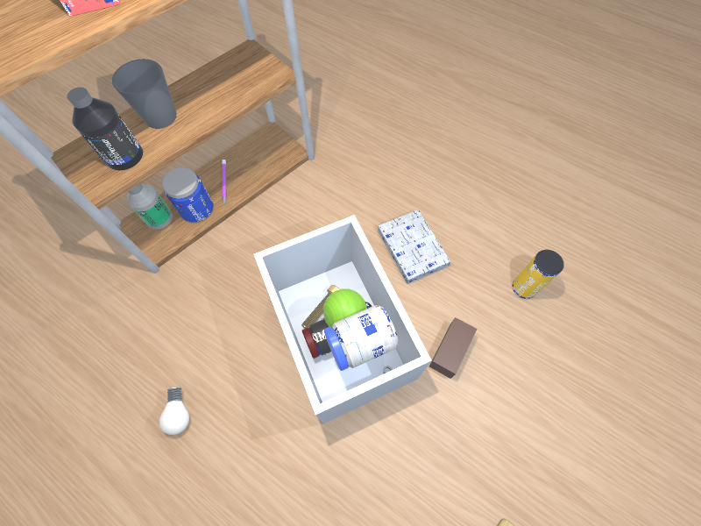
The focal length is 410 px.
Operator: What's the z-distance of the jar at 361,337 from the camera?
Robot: approx. 64.4 centimeters
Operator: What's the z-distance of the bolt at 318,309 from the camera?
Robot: approx. 84.4 centimeters
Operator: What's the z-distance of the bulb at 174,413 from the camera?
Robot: approx. 74.0 centimeters
